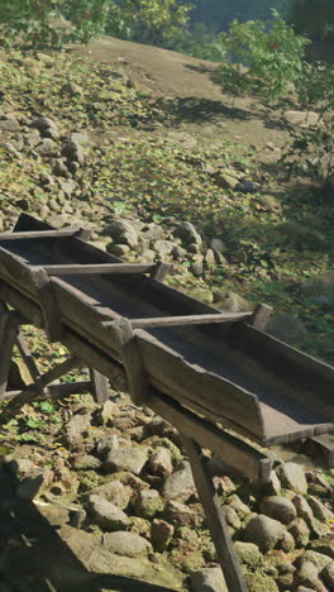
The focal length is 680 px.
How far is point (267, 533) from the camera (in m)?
4.793
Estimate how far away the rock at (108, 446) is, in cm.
548.4
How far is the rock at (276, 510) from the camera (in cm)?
507.0
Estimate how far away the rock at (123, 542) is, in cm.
456.6
